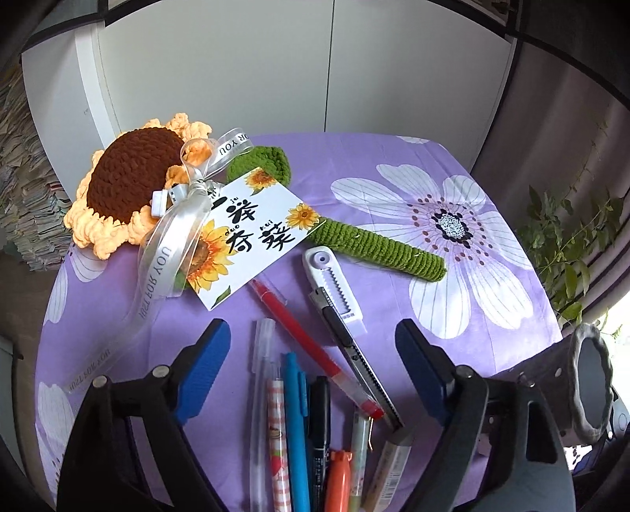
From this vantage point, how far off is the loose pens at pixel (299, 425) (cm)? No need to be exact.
12
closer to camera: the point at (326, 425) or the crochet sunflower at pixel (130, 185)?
point at (326, 425)
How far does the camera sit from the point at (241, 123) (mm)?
481
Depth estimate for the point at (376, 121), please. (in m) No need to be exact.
0.54
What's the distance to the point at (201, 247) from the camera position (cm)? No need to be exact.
17
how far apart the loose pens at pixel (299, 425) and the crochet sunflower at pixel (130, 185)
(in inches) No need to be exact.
9
